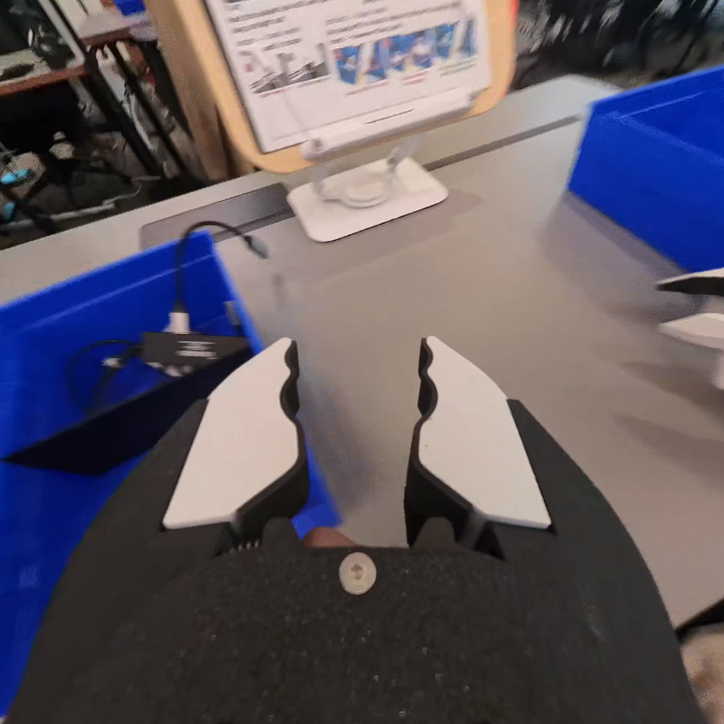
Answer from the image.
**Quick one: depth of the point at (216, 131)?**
124 centimeters.

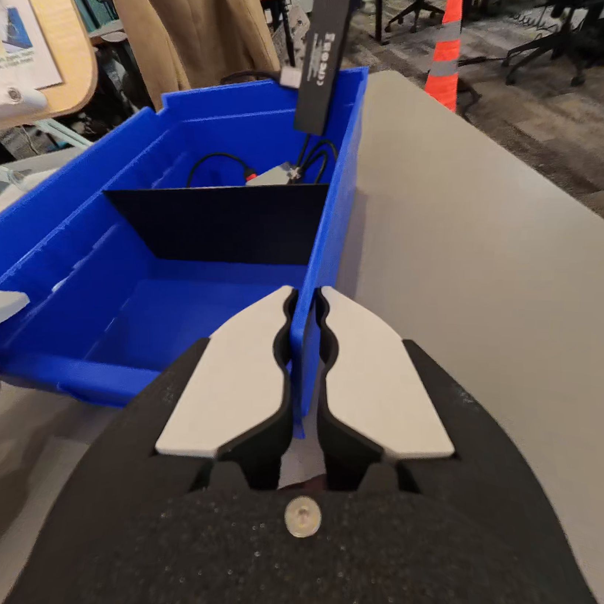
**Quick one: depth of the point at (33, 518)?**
17 centimeters.

